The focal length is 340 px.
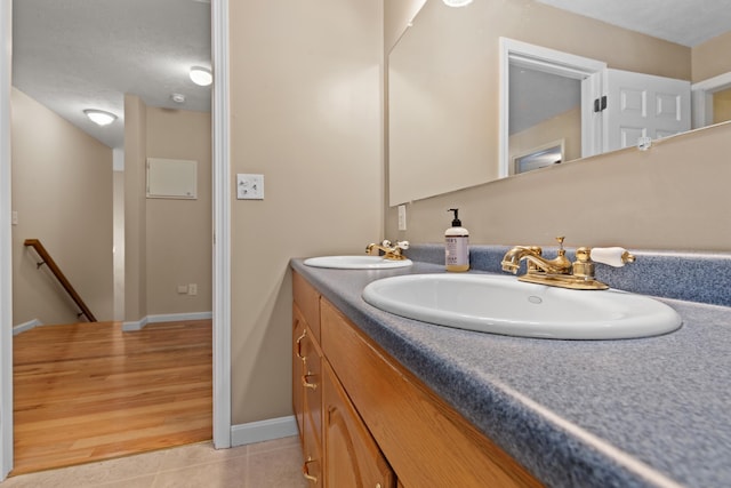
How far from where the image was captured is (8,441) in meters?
1.33

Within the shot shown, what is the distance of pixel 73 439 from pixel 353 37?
229cm

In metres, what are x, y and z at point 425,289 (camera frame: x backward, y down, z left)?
(-0.78, 0.11, -0.14)

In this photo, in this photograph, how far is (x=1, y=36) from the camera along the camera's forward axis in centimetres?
131

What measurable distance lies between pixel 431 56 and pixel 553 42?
0.64m

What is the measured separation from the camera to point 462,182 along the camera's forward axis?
1193mm

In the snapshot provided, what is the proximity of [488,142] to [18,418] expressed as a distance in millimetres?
2518

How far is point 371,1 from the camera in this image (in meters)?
1.71

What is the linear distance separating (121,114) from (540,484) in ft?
16.2

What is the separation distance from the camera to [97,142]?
185 inches

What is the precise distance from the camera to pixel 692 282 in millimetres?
528

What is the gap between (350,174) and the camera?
1663 mm

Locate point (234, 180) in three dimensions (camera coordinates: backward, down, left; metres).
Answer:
(-1.46, -0.28, 0.57)

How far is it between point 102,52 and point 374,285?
10.7 feet

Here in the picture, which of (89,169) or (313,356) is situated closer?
(313,356)

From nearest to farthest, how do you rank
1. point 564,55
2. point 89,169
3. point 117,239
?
point 564,55
point 89,169
point 117,239

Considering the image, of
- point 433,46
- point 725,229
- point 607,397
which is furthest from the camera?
point 433,46

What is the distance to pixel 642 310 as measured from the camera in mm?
431

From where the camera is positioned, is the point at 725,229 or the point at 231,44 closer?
the point at 725,229

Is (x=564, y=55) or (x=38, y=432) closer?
(x=564, y=55)

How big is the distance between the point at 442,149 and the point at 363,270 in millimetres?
615

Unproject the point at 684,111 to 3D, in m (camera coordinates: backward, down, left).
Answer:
(-0.59, -0.23, -0.56)

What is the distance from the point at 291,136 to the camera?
61.4 inches
